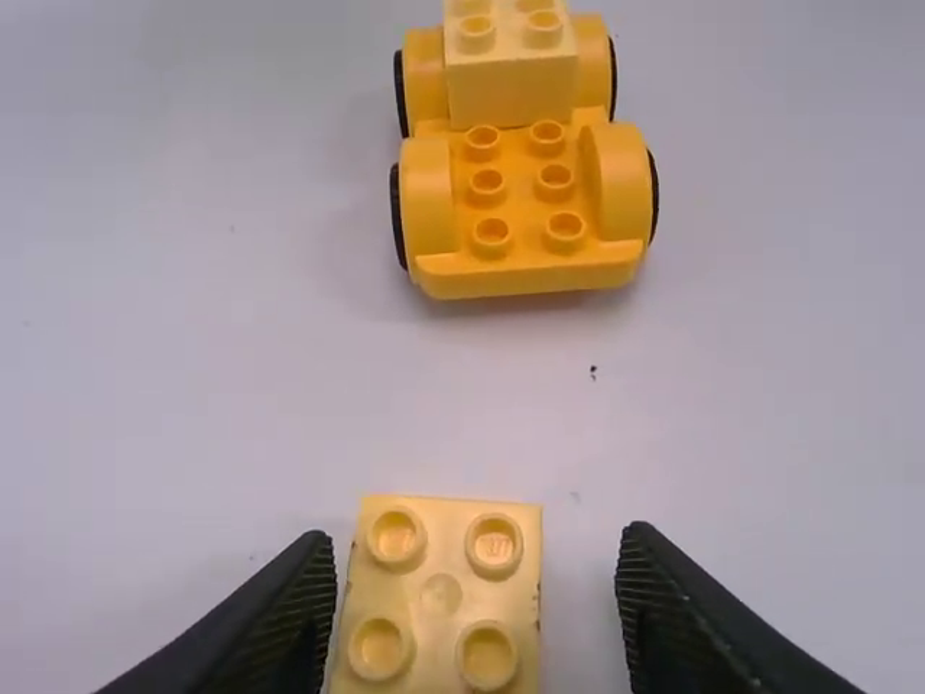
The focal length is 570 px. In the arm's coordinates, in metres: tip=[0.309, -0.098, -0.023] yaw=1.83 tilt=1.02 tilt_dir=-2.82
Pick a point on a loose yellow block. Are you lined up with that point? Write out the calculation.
Loose yellow block: at (441, 593)
Spot straight below the gripper: (477, 557)
Error right in the image: about -0.005 m
Error up in the image: about -0.007 m
Image right, in the arm's axes = (cos(yaw), sin(yaw)) = (cos(1.83), sin(1.83)) = (-0.256, 0.967)
Image up, in the arm's axes = (-sin(yaw), cos(yaw)) = (-0.967, -0.256)
Move = error right * image right + error up * image up = -0.005 * (-0.256, 0.967) + (-0.007) * (-0.967, -0.256) = (0.008, -0.003) m
New position = tip + move = (0.309, -0.098) + (0.008, -0.003) = (0.317, -0.101) m
Distance to move = sqrt(0.008^2 + (-0.003)^2) = 0.009 m
Lined up (within 0.02 m)? 0.009 < 0.02, so yes
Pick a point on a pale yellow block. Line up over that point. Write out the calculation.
Pale yellow block: at (509, 74)
Spot straight below the gripper: (477, 557)
Error right in the image: about 0.011 m
Error up in the image: about 0.106 m
Image right, in the arm's axes = (cos(yaw), sin(yaw)) = (cos(1.83), sin(1.83)) = (-0.256, 0.967)
Image up, in the arm's axes = (-sin(yaw), cos(yaw)) = (-0.967, -0.256)
Move = error right * image right + error up * image up = 0.011 * (-0.256, 0.967) + 0.106 * (-0.967, -0.256) = (-0.105, -0.016) m
New position = tip + move = (0.309, -0.098) + (-0.105, -0.016) = (0.204, -0.114) m
Distance to move = sqrt((-0.105)^2 + (-0.016)^2) = 0.106 m
Lined up already (within 0.02 m)? 0.106 >= 0.02, so no
